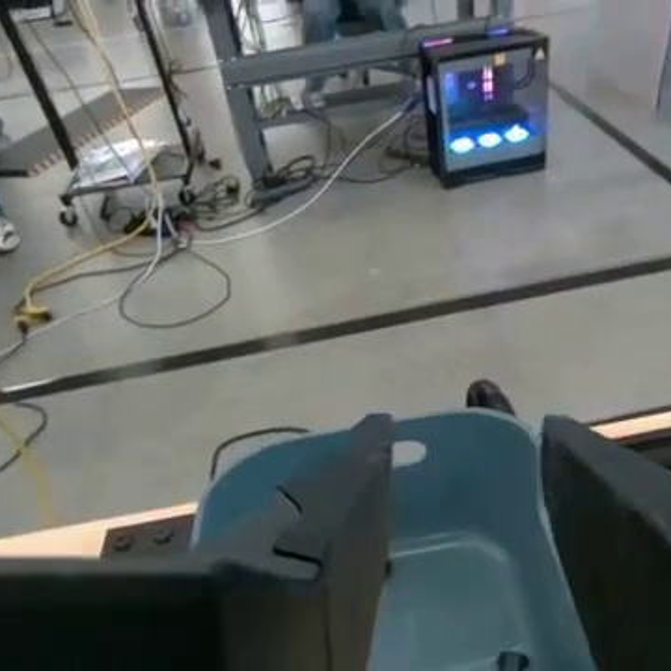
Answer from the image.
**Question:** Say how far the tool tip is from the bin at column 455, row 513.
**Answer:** Approx. 201 millimeters.

